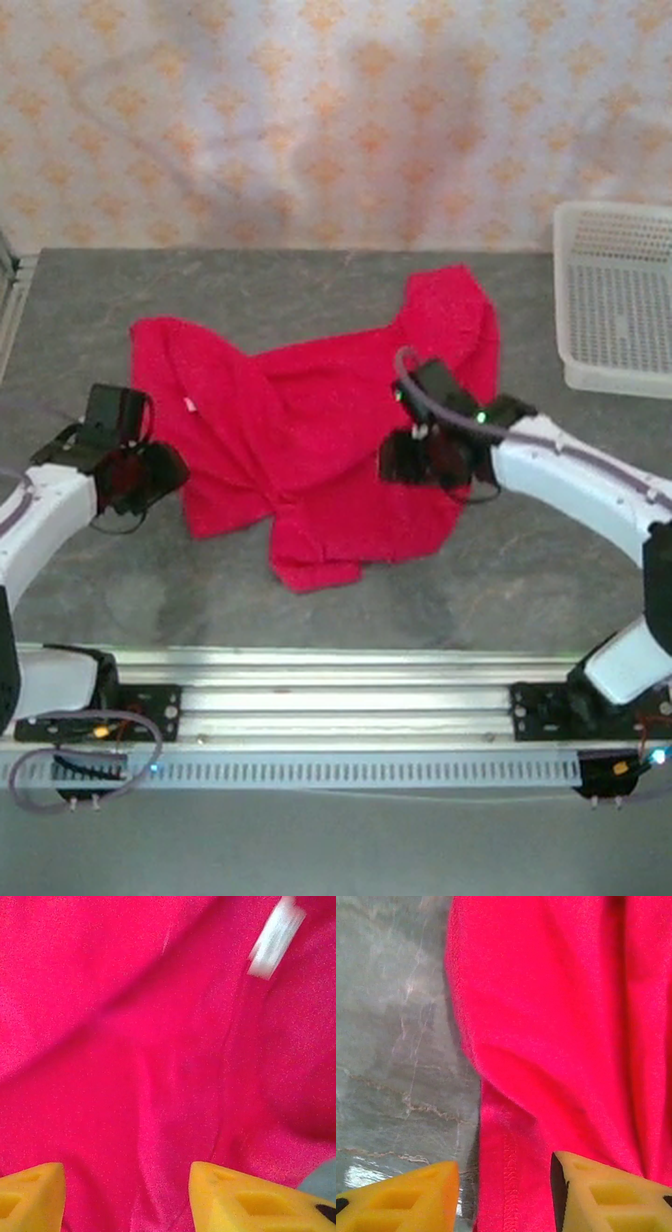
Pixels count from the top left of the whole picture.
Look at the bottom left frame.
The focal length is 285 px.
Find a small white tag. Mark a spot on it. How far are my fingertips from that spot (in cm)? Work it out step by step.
Where the fingertips would meet: pixel (127, 1174), depth ~ 9.3 cm
Small white tag: pixel (273, 935), depth ~ 13.5 cm
Forward = object depth - fingertip depth = 13.5 - 9.3 = 4.2 cm
Right of the fingertips ~ 7.1 cm
Down from the fingertips ~ -9.9 cm
Straight-line distance = sqrt(forward**2 + right**2 + down**2) = sqrt(4.2**2 + 7.1**2 + (-9.9)**2) = 12.9 cm
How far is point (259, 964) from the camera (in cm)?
14.4
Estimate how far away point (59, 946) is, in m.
0.17
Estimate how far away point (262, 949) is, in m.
0.14
